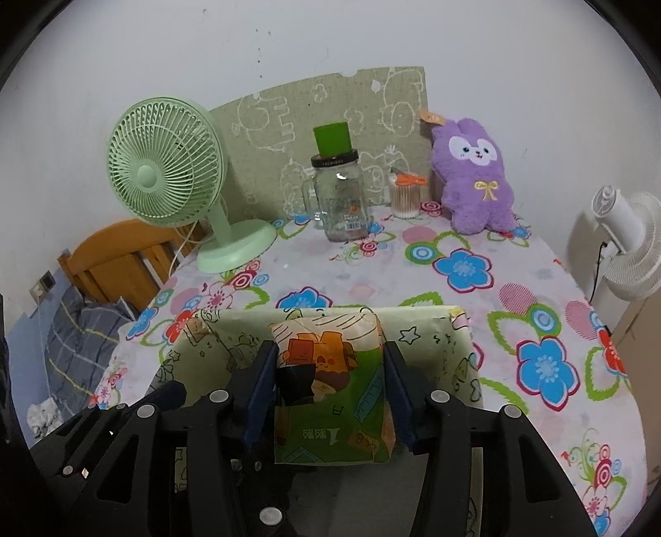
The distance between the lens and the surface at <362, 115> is 0.395m.
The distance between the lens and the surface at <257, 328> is 0.172m.
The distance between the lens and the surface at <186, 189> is 0.292m.
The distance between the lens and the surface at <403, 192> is 0.404m.
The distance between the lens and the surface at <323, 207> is 0.377m.
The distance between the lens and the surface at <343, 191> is 0.352m.
